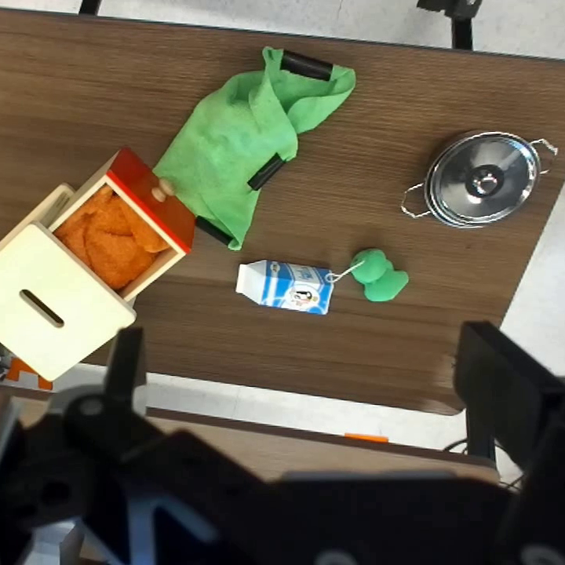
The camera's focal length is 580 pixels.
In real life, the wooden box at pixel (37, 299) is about 27 cm long.
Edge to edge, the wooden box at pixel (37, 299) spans 18 cm.
